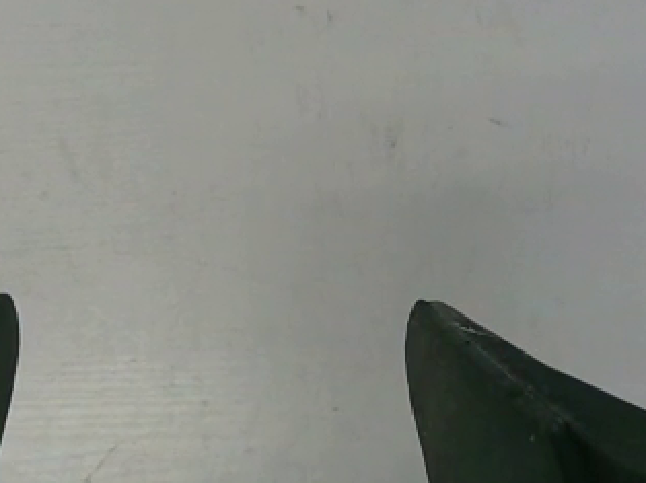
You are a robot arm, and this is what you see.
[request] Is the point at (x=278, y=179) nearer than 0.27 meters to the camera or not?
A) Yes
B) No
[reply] B
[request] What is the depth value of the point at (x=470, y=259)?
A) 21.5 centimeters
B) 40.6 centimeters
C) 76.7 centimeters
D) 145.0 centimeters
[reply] B
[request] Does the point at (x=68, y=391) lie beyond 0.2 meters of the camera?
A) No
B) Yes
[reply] B
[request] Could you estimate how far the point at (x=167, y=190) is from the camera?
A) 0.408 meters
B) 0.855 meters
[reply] A
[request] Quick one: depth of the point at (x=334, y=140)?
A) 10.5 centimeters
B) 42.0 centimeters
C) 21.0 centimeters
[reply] B
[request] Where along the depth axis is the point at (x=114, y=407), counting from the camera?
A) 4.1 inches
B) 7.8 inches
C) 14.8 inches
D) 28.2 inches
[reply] C
